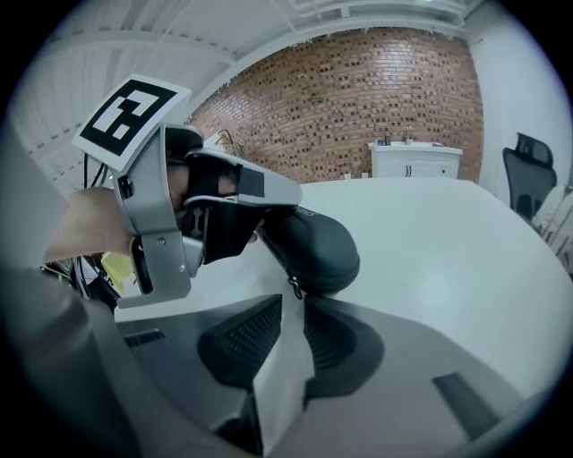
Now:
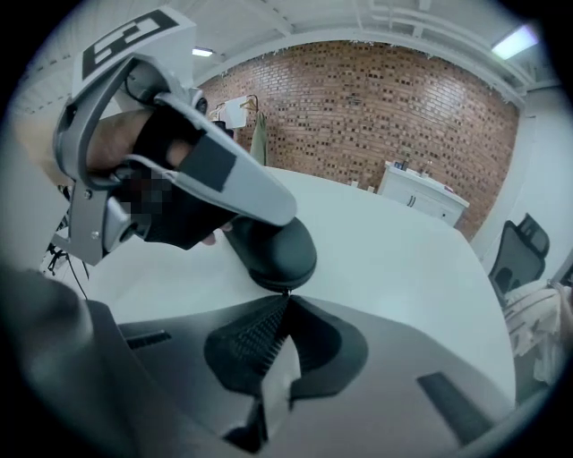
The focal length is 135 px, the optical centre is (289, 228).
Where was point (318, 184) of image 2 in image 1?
[319, 190]
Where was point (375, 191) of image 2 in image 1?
[370, 176]
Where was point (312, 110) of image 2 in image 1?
[281, 124]
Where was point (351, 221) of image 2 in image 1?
[371, 214]
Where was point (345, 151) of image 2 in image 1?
[326, 150]
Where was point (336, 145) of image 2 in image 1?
[316, 147]
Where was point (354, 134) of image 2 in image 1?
[329, 130]
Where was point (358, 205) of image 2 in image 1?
[369, 195]
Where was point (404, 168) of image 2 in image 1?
[388, 143]
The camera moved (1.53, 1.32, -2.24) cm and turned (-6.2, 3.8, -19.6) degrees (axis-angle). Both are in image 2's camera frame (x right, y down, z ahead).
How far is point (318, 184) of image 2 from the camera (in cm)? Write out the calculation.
Match in image 1: (319, 190)
Lens distortion: small
Without the rotation = (319, 190) rotated by (6.2, -3.8, 19.6) degrees = (324, 186)
Shift in x = 324 - 318 = 6 px, too small to triangulate
Depth by eye ≈ 40.0 cm
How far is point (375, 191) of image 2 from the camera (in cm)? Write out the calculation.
Match in image 1: (370, 176)
Lens distortion: too large to triangulate
Depth by eye ≈ 167.4 cm
